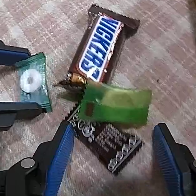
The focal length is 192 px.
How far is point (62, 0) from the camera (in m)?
0.164
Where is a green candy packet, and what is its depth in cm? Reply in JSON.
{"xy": [116, 105], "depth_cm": 11.3}
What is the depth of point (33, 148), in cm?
12.1
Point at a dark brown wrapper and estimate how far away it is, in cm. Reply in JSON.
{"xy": [110, 146], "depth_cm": 11.5}
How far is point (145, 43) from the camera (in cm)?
14.7
